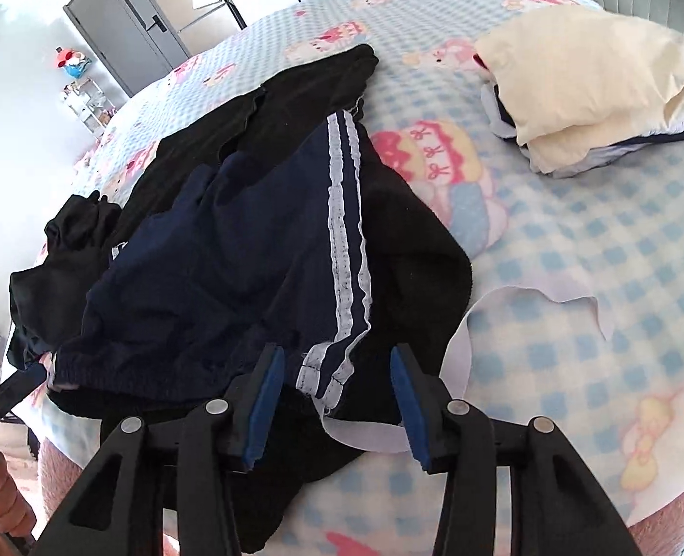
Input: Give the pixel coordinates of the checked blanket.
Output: (578,258)
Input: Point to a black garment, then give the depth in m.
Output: (413,258), 0.178 m
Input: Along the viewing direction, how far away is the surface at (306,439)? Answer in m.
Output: Roughly 0.157 m from the viewpoint.
